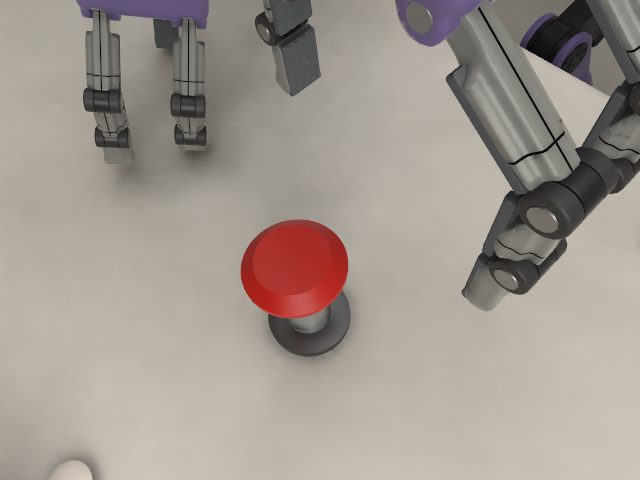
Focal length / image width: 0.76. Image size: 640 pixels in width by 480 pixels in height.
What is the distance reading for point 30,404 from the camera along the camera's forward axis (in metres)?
0.31

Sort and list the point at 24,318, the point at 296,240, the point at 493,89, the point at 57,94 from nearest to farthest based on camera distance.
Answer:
1. the point at 493,89
2. the point at 296,240
3. the point at 24,318
4. the point at 57,94

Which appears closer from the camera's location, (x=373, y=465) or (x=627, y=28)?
(x=627, y=28)

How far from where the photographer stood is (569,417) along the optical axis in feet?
0.89

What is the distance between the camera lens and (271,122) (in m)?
0.41

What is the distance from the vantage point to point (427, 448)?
0.890ft

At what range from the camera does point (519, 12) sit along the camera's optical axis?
5.306ft

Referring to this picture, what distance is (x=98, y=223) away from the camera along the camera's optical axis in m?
0.37

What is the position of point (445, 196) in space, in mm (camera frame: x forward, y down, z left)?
(353, -31, -90)

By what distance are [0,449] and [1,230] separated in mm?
165

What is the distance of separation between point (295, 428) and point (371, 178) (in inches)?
7.20

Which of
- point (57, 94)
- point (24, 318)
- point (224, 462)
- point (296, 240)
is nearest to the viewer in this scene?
point (296, 240)

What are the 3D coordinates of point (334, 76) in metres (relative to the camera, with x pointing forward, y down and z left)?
(0.426, -0.141, -0.013)

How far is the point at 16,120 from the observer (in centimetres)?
43.8

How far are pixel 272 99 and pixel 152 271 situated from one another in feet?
0.58

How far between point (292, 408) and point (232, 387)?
1.54 inches

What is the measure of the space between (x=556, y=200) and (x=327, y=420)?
0.21 m

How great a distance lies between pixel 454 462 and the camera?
0.874 feet

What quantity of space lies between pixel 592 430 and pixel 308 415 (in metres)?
0.15

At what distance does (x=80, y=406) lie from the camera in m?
0.30

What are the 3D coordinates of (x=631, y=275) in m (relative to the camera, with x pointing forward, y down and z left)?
(0.310, 0.022, -0.195)

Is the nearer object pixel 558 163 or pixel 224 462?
pixel 558 163

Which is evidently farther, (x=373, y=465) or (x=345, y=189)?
(x=345, y=189)
